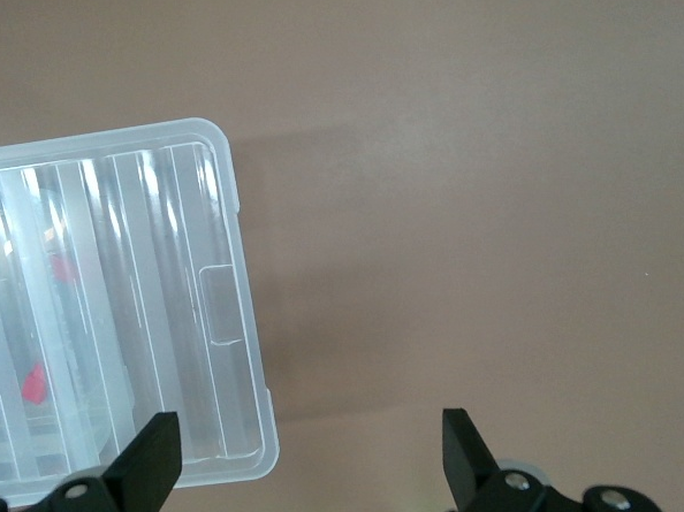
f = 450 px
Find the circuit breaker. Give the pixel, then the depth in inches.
This photo doesn't show any circuit breaker.

Locate the lid and estimate the distance from the camera (inches).
(120,311), 24.1 inches

Check whether the distance from the camera to pixel (143,413) exceeds 40 inches. True or false?
false

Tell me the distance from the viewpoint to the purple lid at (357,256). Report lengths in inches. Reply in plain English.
I don't see any purple lid in this image.

Guess how far pixel (386,311) is from the lens. Report lengths in inches. Reply in plain English.
25.4 inches or so.

